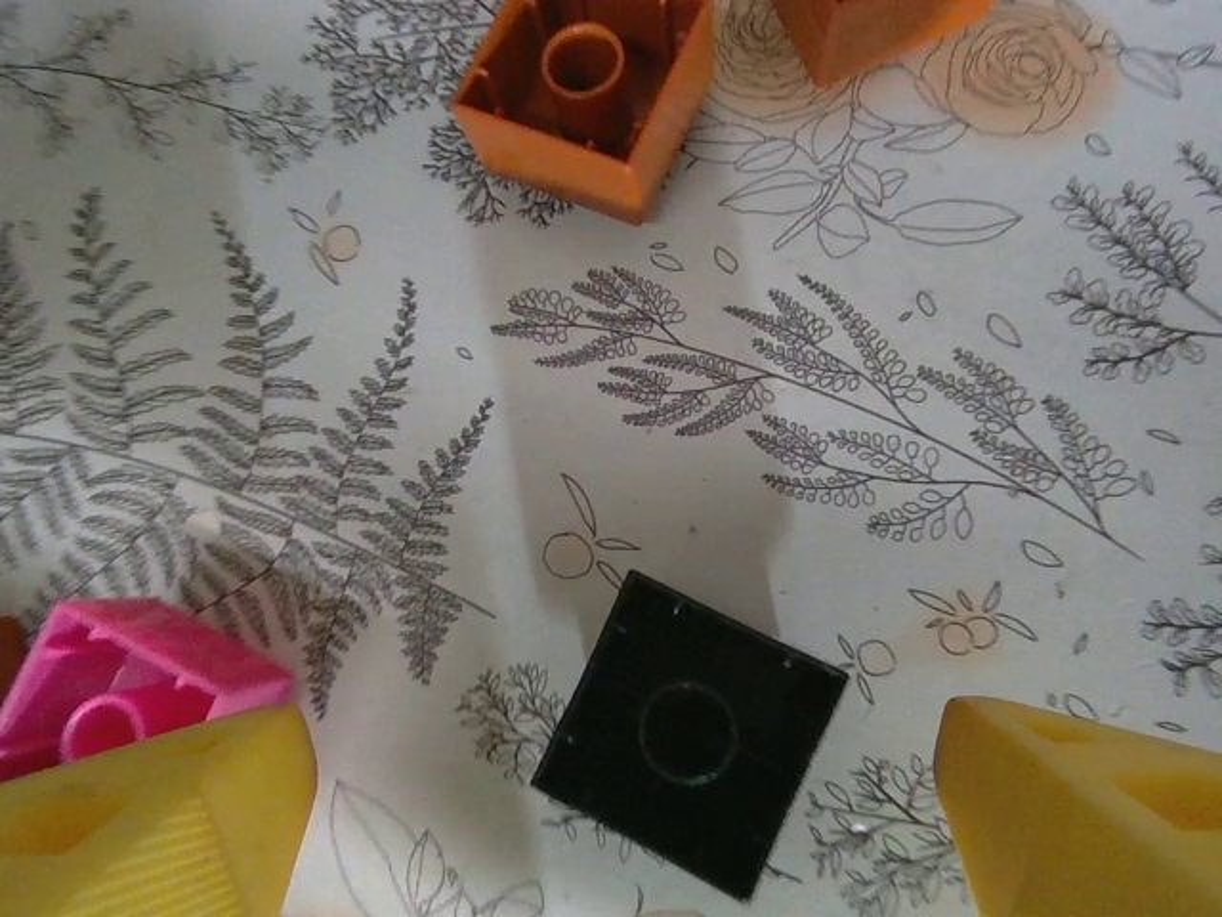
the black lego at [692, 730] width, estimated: 3.1cm
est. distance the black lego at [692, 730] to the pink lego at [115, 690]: 9.2cm
